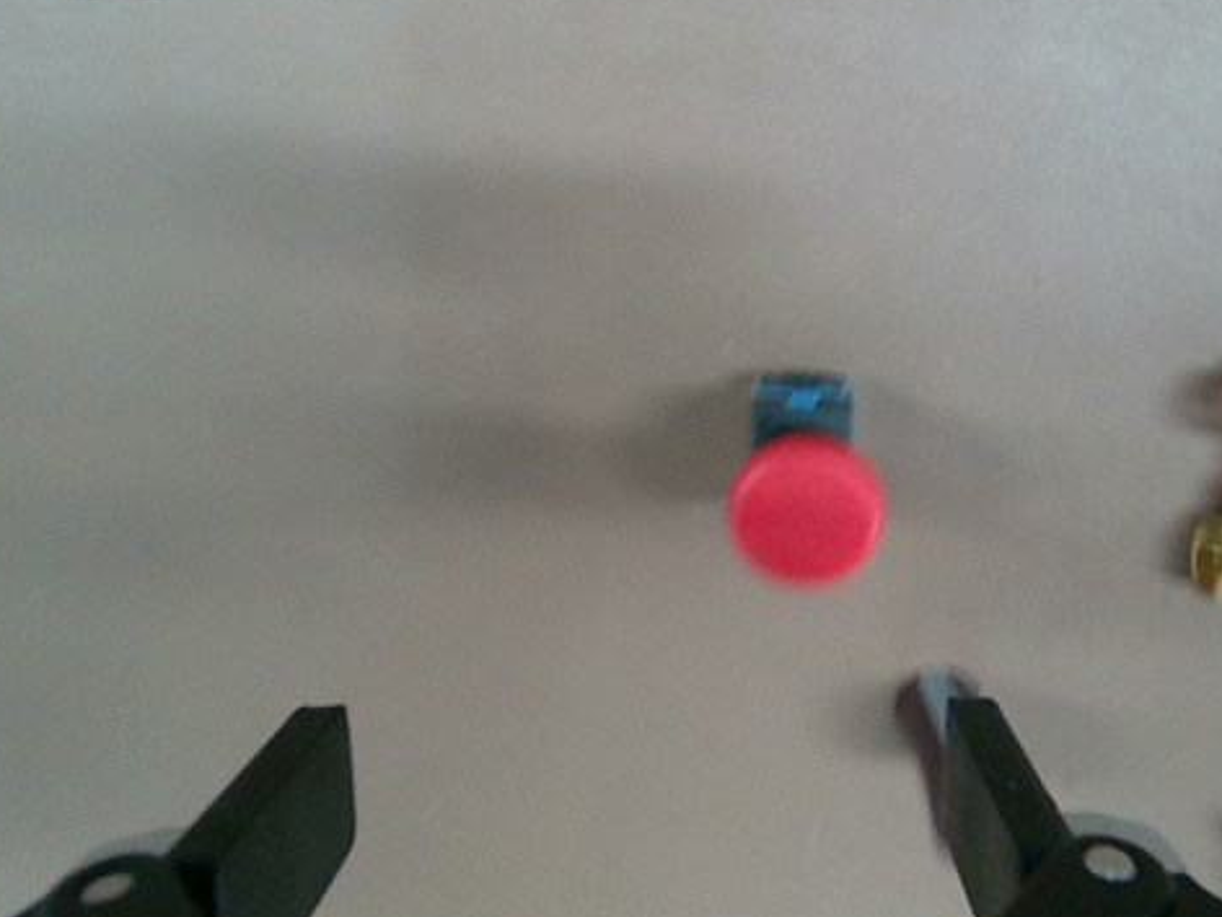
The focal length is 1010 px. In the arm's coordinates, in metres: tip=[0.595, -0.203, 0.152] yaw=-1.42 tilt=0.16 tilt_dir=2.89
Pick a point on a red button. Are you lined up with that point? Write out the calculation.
Red button: at (803, 503)
Where the gripper would land: (715, 425)
Gap right in the picture ≈ 0.026 m
Gap up in the picture ≈ 0.004 m
Picture right, in the arm's axes = (cos(yaw), sin(yaw)) = (cos(-1.42), sin(-1.42)) = (0.150, -0.989)
Picture up, in the arm's axes = (-sin(yaw), cos(yaw)) = (0.989, 0.150)
Move = gap right × picture right + gap up × picture up = 0.026 × (0.150, -0.989) + 0.004 × (0.989, 0.150) = (0.008, -0.025) m
Target = tip + move = (0.595, -0.203) + (0.008, -0.025) = (0.603, -0.228) m
Distance to move = √(0.008² + (-0.025)²) = 0.026 m
Lined up (within 0.02 m)? 0.026 ≥ 0.02, so no
